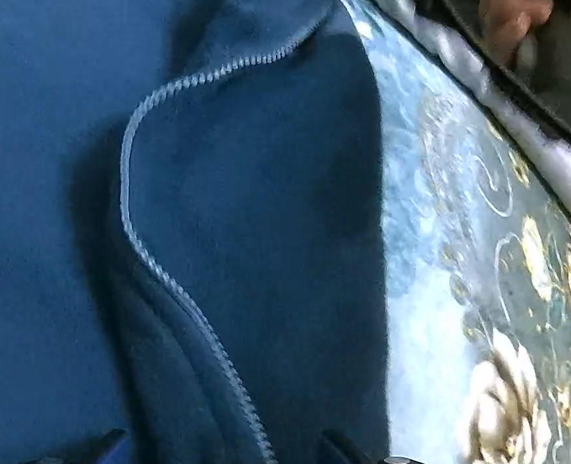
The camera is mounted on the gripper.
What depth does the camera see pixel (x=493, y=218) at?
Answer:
41.6 centimeters
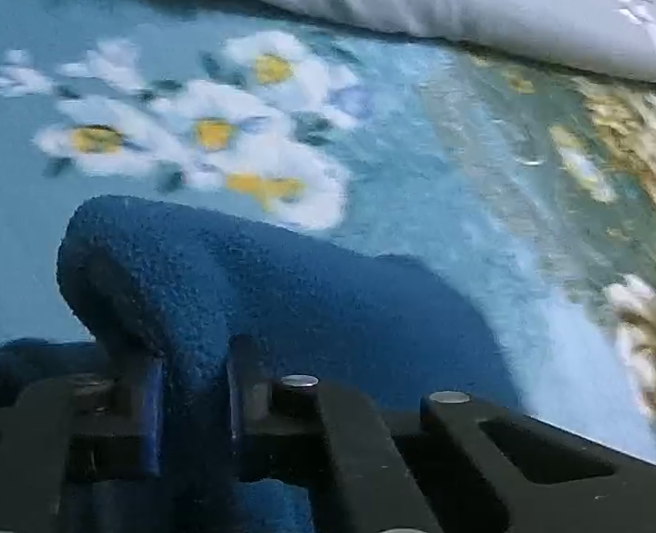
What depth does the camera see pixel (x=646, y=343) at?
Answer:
51.0 centimeters
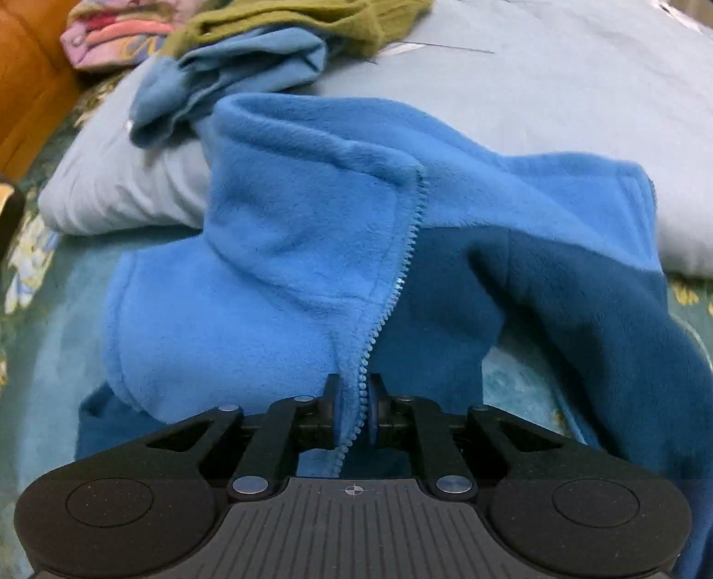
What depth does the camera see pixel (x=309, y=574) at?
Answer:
3.7 centimeters
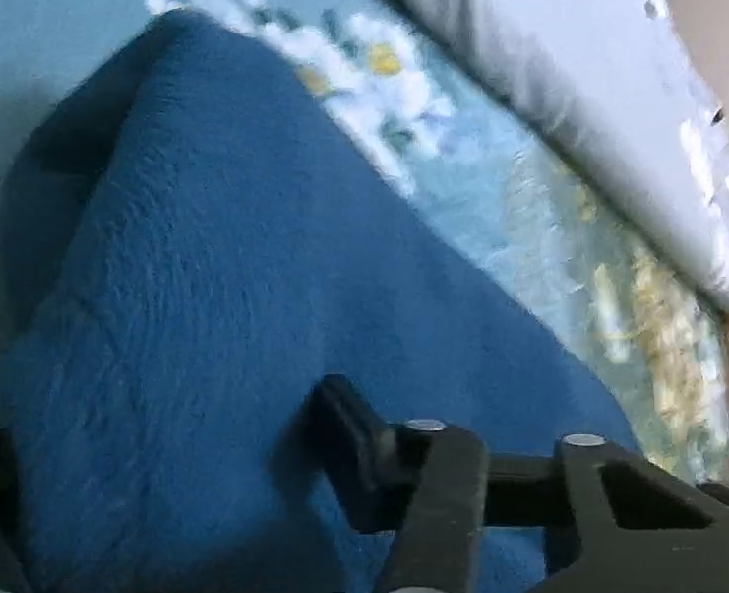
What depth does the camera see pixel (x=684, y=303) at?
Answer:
92.4 centimeters
